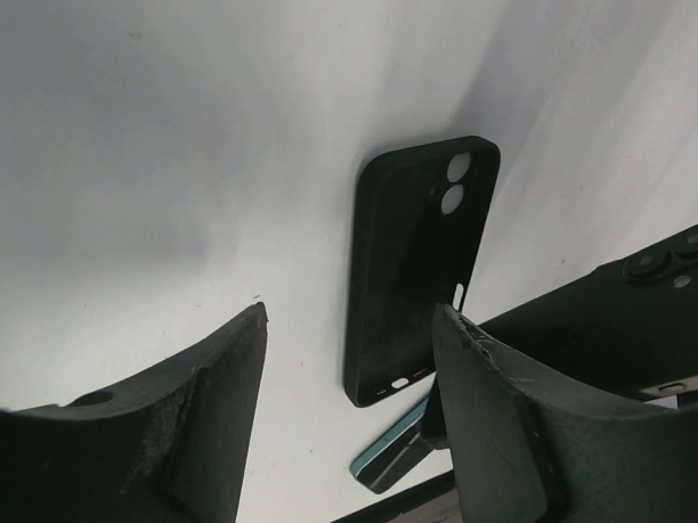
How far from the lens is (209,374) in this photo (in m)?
0.092

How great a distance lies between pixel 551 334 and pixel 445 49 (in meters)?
0.126

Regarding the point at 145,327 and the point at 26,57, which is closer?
the point at 26,57

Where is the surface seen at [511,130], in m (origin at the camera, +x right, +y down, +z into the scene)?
(0.082, -0.066, 0.223)

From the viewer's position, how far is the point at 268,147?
15.2 centimetres

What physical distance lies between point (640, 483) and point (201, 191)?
0.135 m

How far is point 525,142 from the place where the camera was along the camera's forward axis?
236mm

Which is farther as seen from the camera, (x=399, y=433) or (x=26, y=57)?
(x=399, y=433)

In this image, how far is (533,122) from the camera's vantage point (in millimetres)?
231

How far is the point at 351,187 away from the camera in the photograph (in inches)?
7.17

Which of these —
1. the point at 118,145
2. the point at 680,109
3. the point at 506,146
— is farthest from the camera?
the point at 680,109

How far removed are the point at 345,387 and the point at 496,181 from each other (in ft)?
0.467

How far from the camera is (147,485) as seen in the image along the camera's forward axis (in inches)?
2.59

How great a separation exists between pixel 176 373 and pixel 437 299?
0.610 ft

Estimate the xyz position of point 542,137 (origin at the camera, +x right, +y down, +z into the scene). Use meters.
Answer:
(0.106, -0.068, 0.242)

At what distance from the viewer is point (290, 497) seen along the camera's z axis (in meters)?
0.289

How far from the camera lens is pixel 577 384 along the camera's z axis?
82 mm

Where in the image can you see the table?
[292,235]
